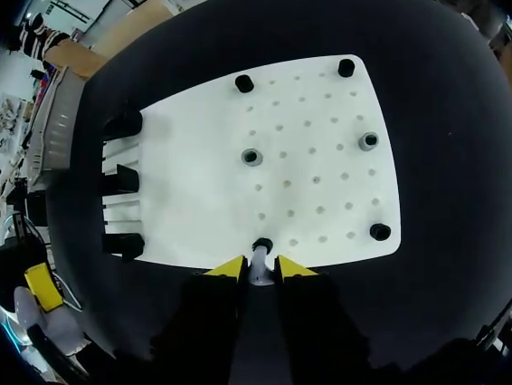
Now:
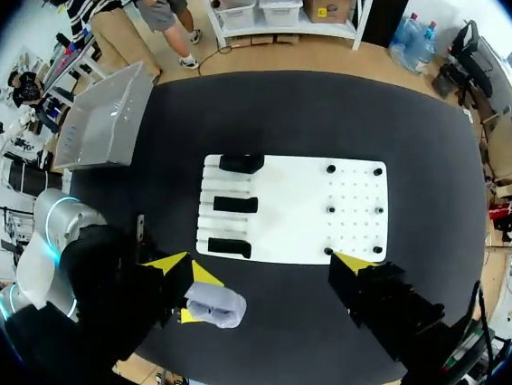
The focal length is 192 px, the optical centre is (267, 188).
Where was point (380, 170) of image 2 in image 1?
[351, 64]
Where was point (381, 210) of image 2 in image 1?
[372, 140]
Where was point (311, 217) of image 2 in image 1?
[223, 180]
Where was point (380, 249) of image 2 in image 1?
[386, 230]
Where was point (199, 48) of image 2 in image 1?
hidden
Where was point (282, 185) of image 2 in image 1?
[173, 136]
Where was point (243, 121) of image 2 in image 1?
[142, 75]
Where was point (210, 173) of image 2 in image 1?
[109, 150]
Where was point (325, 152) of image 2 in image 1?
[241, 66]
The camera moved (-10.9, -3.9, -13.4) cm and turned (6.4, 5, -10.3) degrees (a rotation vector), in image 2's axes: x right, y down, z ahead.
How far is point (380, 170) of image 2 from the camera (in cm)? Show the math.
Match in image 1: (351, 64)
Lens distortion: too large to triangulate
Depth by eye ≈ 25.9 cm
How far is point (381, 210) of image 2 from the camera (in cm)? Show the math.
Match in image 1: (372, 140)
Lens distortion: too large to triangulate
Depth by eye ≈ 25.2 cm
